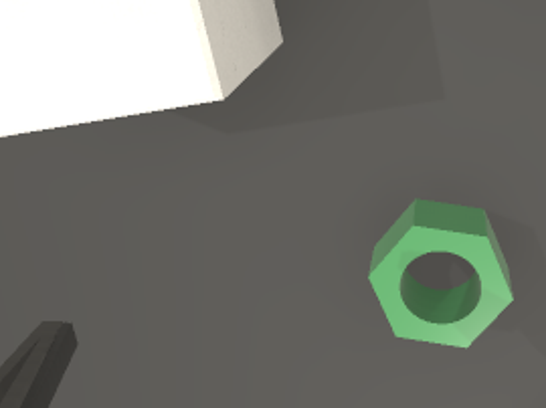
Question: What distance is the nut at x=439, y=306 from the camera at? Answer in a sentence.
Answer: The depth of the nut at x=439, y=306 is 20.2 centimetres.

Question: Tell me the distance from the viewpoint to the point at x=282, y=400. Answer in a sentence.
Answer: The depth of the point at x=282, y=400 is 23.6 centimetres.

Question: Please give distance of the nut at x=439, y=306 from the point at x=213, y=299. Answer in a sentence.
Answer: The distance from the nut at x=439, y=306 to the point at x=213, y=299 is 6.6 centimetres.

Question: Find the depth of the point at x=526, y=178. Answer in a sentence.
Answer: From where the picture was taken, the point at x=526, y=178 is about 19.1 centimetres away.

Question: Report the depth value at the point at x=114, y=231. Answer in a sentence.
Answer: The camera is separated from the point at x=114, y=231 by 22.4 centimetres.

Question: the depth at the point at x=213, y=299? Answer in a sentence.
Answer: Along the camera's viewing axis, the point at x=213, y=299 is 22.7 centimetres out.

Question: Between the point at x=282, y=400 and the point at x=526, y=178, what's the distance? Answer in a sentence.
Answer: The point at x=526, y=178 lies at a distance from the point at x=282, y=400 of about 10.1 centimetres.

